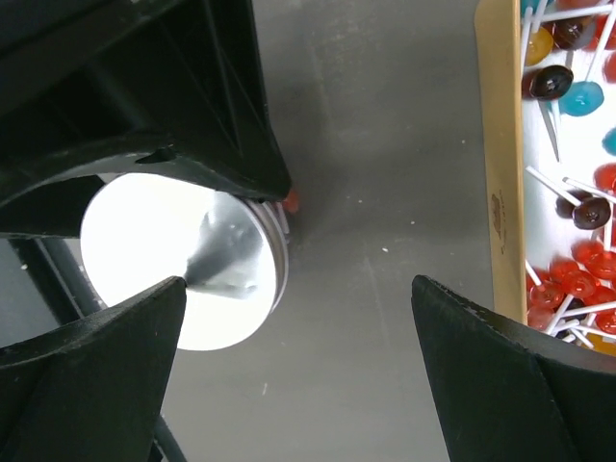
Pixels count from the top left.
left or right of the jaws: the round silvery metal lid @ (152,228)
Left.
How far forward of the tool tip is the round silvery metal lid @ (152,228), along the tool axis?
1.2 centimetres.
